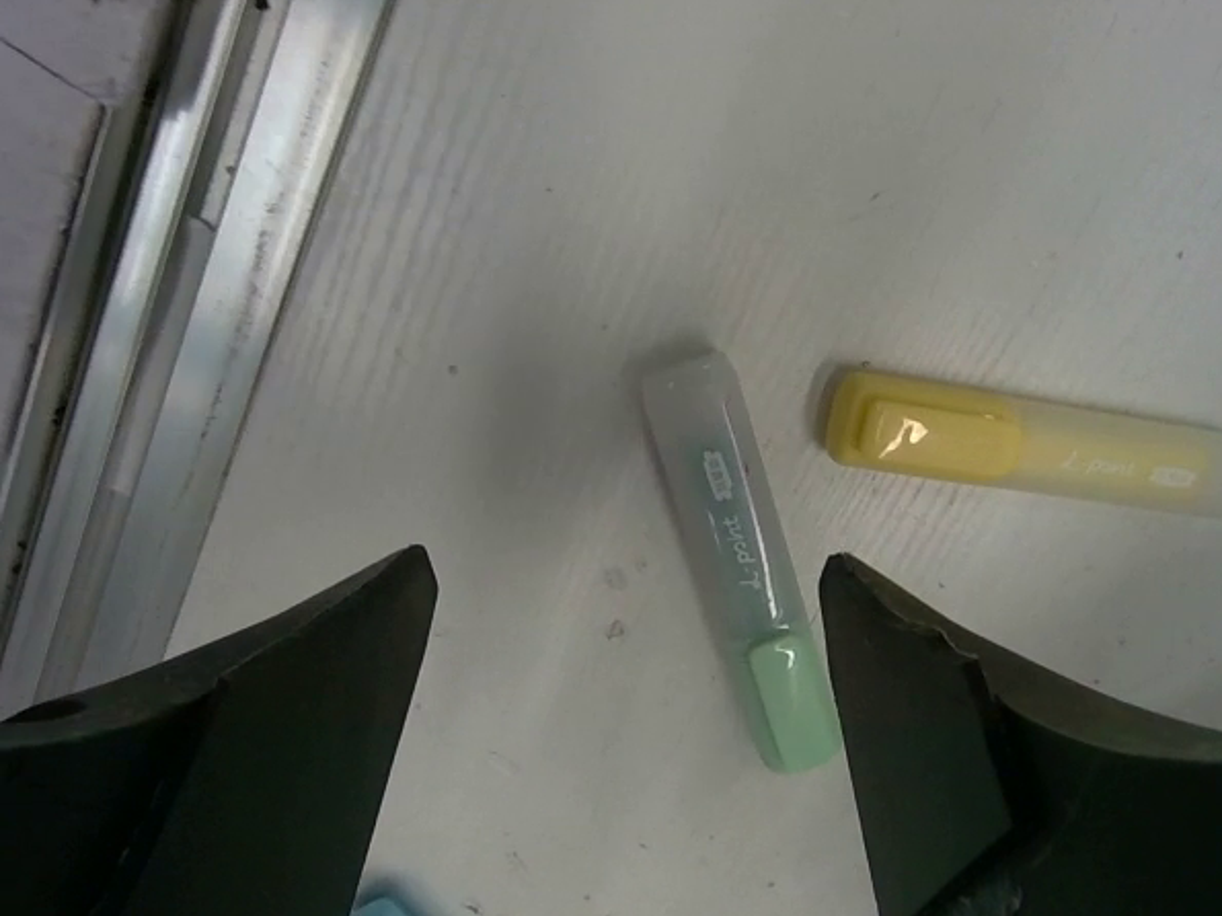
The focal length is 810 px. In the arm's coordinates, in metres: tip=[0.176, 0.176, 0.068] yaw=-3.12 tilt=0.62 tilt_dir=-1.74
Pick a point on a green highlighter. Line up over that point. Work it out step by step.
Green highlighter: at (695, 407)
Spot straight below the gripper: (603, 478)
Gap right in the picture ≈ 0.022 m
Gap up in the picture ≈ 0.019 m
Picture right, in the arm's axes = (cos(yaw), sin(yaw)) = (cos(-3.12), sin(-3.12)) = (-1.000, -0.022)
Picture up, in the arm's axes = (-sin(yaw), cos(yaw)) = (0.022, -1.000)
Move = gap right · picture right + gap up · picture up = 0.022 · (-1.000, -0.022) + 0.019 · (0.022, -1.000) = (-0.022, -0.019) m
New position = tip + move = (0.176, 0.176) + (-0.022, -0.019) = (0.154, 0.157) m
Distance to move = √((-0.022)² + (-0.019)²) = 0.029 m
Lined up before moving (within 0.02 m)? 0.029 ≥ 0.02, so no
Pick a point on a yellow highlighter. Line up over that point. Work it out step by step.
Yellow highlighter: at (896, 424)
Spot straight below the gripper: (603, 478)
Gap right in the picture ≈ 0.068 m
Gap up in the picture ≈ 0.017 m
Picture right, in the arm's axes = (cos(yaw), sin(yaw)) = (cos(-3.12), sin(-3.12)) = (-1.000, -0.022)
Picture up, in the arm's axes = (-sin(yaw), cos(yaw)) = (0.022, -1.000)
Move = gap right · picture right + gap up · picture up = 0.068 · (-1.000, -0.022) + 0.017 · (0.022, -1.000) = (-0.068, -0.018) m
New position = tip + move = (0.176, 0.176) + (-0.068, -0.018) = (0.108, 0.158) m
Distance to move = √((-0.068)² + (-0.018)²) = 0.070 m
Lined up before moving (within 0.02 m)? 0.070 ≥ 0.02, so no
